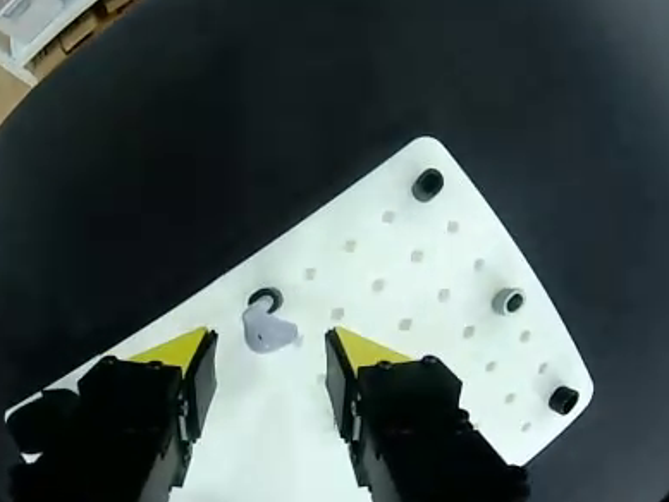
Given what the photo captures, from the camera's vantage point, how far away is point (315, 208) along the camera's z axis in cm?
15.7

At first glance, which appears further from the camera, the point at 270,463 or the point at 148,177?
the point at 148,177

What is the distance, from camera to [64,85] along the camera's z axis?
17.1 cm

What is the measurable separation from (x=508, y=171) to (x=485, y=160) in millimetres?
12

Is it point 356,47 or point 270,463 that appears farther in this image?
point 356,47

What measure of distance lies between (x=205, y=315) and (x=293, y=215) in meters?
0.058

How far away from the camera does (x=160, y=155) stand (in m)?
0.162

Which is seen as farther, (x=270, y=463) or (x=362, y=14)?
(x=362, y=14)

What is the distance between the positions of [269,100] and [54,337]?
6.91 inches

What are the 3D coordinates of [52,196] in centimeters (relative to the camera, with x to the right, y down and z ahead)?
(-16.2, -2.6, 16.3)

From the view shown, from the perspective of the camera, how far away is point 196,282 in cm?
15.6

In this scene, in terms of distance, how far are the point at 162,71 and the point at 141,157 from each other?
0.053 m

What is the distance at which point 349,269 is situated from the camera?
0.483 feet

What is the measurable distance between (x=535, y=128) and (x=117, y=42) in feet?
0.823

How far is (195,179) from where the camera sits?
160 millimetres

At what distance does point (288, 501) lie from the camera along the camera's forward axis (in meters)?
0.137

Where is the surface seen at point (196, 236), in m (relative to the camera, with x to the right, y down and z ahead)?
(-0.062, -0.006, 0.157)

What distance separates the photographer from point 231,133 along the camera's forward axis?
0.530 ft

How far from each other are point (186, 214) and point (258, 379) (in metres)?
0.082

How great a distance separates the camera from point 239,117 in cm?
16.2

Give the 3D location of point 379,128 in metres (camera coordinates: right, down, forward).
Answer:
(0.021, -0.056, 0.159)
